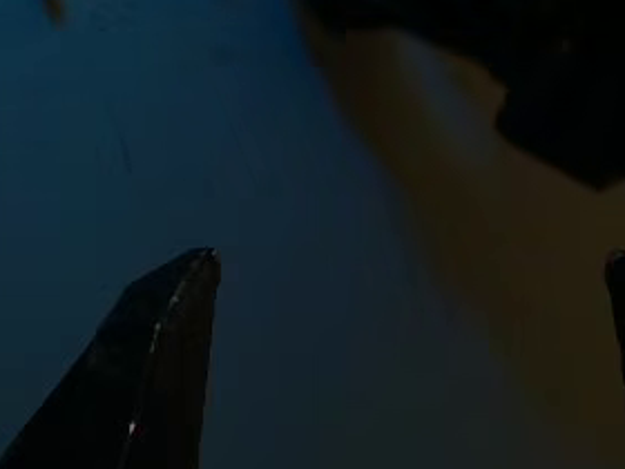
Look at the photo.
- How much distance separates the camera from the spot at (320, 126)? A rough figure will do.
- That's 24cm.
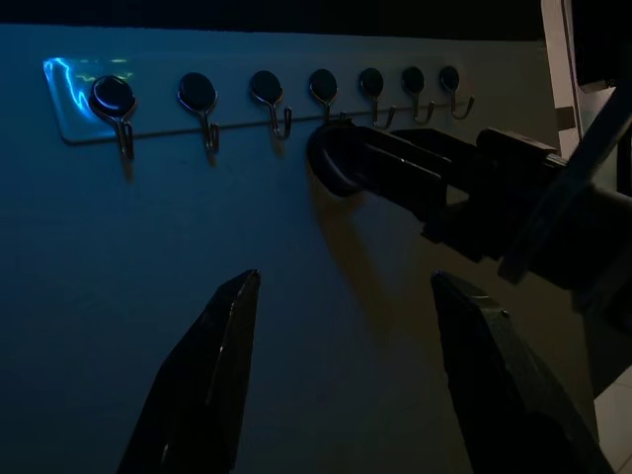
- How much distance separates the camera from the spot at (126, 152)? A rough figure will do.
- That's 19cm.
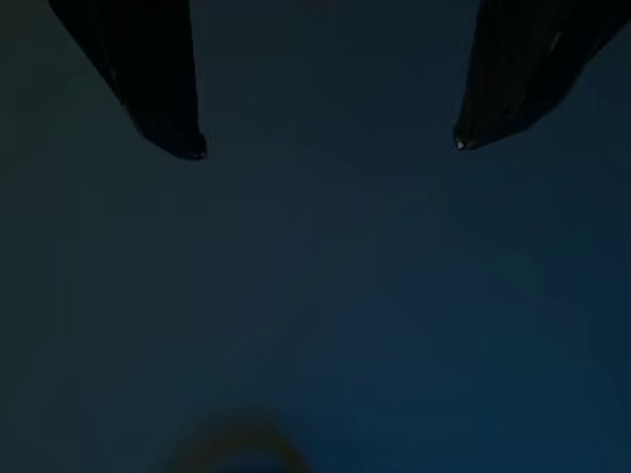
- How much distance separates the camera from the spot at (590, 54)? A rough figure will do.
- That's 8cm.
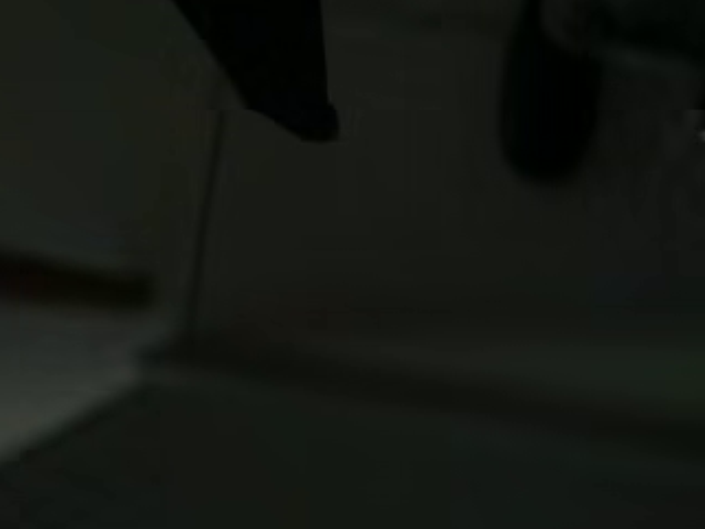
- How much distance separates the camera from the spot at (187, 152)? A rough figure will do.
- That's 63cm.
